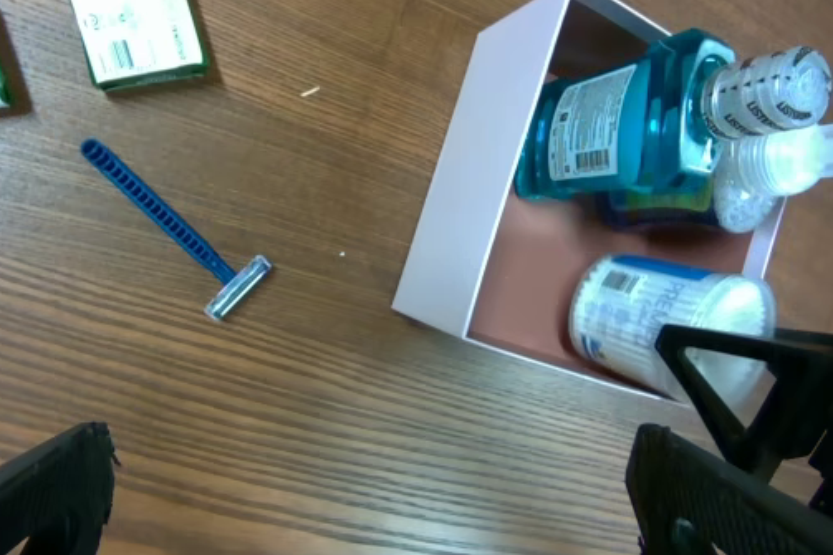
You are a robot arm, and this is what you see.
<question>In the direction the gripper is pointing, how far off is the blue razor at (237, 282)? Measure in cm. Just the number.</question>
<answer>19.3</answer>
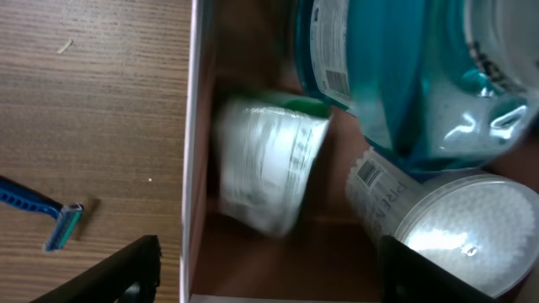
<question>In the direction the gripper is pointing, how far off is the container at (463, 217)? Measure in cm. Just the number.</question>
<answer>3.5</answer>
